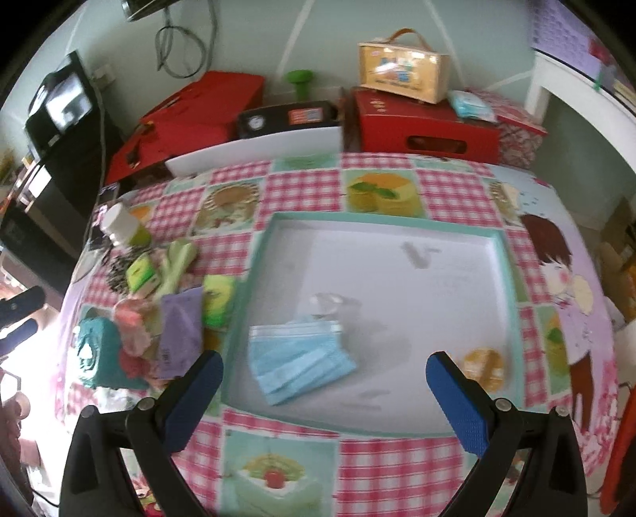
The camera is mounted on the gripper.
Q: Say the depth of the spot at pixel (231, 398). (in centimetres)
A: Around 21.1 centimetres.
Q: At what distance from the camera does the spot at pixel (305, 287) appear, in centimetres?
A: I'd estimate 27.4 centimetres.
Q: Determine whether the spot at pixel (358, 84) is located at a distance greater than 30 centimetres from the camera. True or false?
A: True
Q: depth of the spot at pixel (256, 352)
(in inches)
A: The camera is 8.7 inches from the spot at pixel (256, 352).
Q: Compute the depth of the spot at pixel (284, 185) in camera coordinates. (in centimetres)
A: Roughly 36.8 centimetres.
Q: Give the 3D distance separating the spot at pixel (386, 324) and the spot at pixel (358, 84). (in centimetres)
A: My estimate is 66.9 centimetres.
